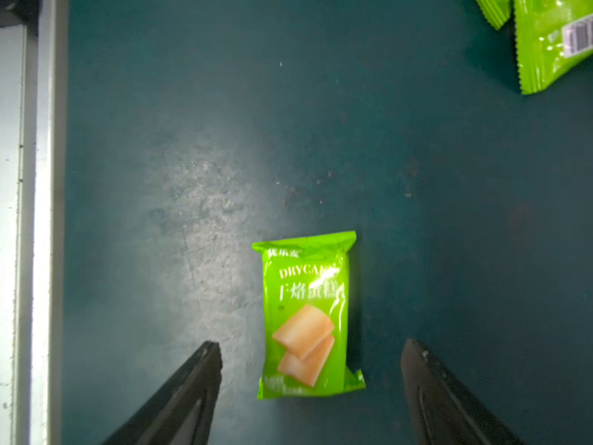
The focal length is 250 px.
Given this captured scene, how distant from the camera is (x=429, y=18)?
15.9 centimetres

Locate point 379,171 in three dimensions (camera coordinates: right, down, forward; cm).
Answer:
(5.0, -2.8, 14.8)

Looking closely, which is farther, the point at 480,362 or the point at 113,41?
the point at 113,41

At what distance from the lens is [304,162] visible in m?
0.151

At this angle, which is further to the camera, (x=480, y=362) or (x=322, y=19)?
(x=322, y=19)

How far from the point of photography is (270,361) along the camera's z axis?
0.393 feet

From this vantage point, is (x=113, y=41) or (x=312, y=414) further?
(x=113, y=41)

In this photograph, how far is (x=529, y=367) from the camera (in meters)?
0.132

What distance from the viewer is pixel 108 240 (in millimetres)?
150

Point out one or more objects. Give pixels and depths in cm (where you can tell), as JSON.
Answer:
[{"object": "lone green cookie", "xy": [308, 316], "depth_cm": 11.9}, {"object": "metal rail", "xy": [1, 231]}]

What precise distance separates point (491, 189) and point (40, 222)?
268 mm

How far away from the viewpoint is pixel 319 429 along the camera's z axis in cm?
13.3

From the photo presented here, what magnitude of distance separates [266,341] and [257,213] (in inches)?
2.56

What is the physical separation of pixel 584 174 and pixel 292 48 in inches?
7.56

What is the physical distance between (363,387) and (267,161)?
12.9cm

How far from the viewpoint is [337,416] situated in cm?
13.3

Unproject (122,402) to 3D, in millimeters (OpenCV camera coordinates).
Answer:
(-94, 90, 138)

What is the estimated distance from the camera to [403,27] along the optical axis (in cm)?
15.9
